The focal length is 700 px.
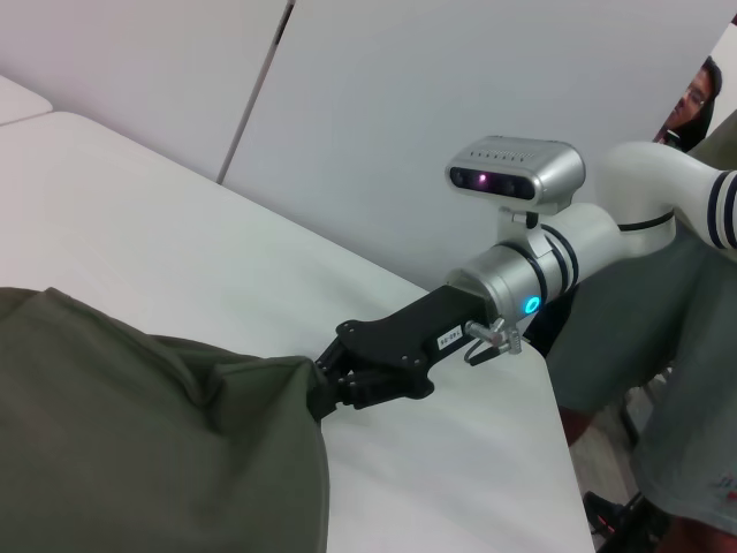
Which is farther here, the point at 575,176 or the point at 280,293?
the point at 280,293

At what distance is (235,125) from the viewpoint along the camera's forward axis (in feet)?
2.478

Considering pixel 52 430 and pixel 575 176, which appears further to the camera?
pixel 575 176

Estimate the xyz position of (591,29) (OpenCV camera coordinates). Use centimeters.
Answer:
(22.3, -24.4, 68.5)

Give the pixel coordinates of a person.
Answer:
[691,92]

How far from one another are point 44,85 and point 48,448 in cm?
53.0

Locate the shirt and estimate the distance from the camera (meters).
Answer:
[138, 438], 0.397 meters

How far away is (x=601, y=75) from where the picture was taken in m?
0.701

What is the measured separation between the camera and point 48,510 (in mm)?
333

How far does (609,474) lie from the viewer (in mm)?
2138

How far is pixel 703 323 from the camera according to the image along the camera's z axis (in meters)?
0.939

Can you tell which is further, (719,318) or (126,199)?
(719,318)

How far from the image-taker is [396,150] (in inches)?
29.51

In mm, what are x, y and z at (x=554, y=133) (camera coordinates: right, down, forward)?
(200, -153, 727)

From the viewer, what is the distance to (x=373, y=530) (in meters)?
0.417

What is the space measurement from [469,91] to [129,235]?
0.366 meters

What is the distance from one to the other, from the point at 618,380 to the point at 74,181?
2.709 ft

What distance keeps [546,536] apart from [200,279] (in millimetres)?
327

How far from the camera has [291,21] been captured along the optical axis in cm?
70.9
